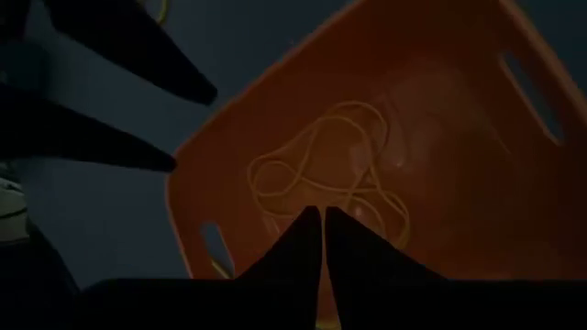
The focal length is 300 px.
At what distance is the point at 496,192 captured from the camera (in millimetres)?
130

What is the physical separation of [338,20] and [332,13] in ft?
0.086

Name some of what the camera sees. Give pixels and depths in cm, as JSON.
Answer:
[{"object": "basket", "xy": [440, 119], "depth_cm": 14.0}]

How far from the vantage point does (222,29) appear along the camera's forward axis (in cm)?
20.9

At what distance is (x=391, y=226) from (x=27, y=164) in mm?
450

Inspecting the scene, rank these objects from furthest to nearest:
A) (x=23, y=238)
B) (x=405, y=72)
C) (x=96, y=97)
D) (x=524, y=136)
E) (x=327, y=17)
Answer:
(x=23, y=238) → (x=96, y=97) → (x=327, y=17) → (x=405, y=72) → (x=524, y=136)

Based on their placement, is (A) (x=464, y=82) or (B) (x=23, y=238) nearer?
(A) (x=464, y=82)

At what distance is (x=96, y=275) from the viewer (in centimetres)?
30.4

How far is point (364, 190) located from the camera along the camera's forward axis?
0.159 meters

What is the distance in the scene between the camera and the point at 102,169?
0.957 feet

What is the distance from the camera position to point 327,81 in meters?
0.161

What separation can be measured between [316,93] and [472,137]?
8.1 cm

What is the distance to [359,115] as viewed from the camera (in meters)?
0.159

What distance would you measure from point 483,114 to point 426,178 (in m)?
0.038

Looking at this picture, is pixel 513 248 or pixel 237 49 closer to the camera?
pixel 513 248

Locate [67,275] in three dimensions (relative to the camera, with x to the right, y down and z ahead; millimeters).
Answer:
(-262, 124, 335)

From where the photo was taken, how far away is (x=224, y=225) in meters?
0.195

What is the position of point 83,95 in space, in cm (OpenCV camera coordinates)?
(-22.0, -7.4, 30.3)
